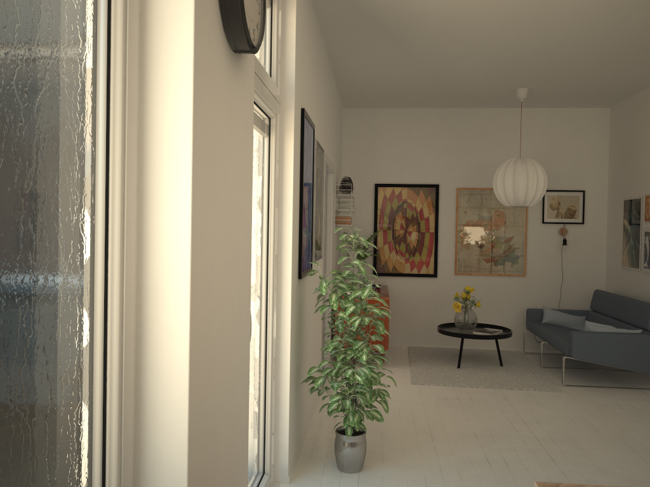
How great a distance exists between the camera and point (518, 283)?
267 inches

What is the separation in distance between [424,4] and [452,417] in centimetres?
296

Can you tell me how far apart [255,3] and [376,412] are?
90.9 inches

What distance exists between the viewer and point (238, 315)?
1904 millimetres

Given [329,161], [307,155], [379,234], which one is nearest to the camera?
[307,155]

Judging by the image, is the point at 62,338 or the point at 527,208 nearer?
the point at 62,338

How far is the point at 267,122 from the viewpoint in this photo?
2909mm

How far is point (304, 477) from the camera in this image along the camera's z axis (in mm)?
3162

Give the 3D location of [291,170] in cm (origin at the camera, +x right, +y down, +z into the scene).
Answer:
(-18, -37, 305)

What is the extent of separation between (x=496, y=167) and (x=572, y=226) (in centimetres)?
114

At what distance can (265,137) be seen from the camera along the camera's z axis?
9.41 feet

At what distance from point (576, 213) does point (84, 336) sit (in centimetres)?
651

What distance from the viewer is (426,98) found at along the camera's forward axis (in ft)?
20.8

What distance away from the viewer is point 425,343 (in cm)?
688

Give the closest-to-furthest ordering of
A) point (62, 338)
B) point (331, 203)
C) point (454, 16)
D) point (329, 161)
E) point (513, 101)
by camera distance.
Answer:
point (62, 338), point (454, 16), point (329, 161), point (331, 203), point (513, 101)

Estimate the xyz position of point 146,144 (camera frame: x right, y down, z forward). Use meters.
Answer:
(-0.45, -0.24, 1.41)

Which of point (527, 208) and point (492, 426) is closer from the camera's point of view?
point (492, 426)

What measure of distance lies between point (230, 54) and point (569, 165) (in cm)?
592

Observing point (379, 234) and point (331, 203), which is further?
point (379, 234)

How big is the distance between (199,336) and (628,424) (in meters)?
3.86

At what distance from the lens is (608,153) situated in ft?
21.8

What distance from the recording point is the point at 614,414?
4.38 meters

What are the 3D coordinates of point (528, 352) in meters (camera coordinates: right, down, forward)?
(2.36, 1.32, 6.52)
